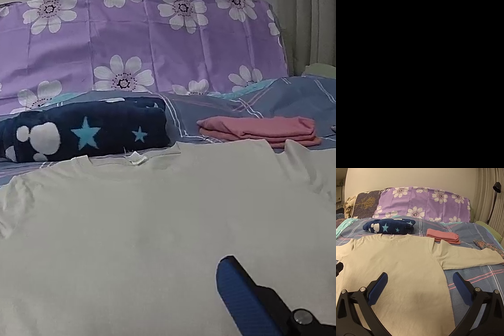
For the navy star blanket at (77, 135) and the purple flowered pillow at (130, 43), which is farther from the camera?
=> The purple flowered pillow.
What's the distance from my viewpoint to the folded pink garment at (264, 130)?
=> 48.8cm.
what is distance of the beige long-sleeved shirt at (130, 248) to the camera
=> 26.2cm.
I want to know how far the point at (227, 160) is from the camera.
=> 42.6cm.
